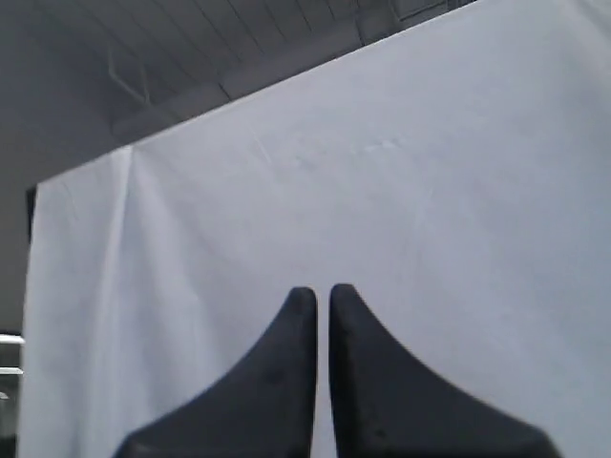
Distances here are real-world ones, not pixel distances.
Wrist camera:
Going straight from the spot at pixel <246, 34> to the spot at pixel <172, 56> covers 16 inches.
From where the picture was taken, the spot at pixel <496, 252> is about 25 inches away.
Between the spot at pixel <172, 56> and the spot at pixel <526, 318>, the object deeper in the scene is the spot at pixel <172, 56>.
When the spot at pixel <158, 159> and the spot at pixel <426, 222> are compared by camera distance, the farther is the spot at pixel <158, 159>.
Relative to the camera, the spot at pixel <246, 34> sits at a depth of 99 inches.
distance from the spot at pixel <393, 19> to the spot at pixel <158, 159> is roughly 76 inches
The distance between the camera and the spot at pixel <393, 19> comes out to 95 inches.
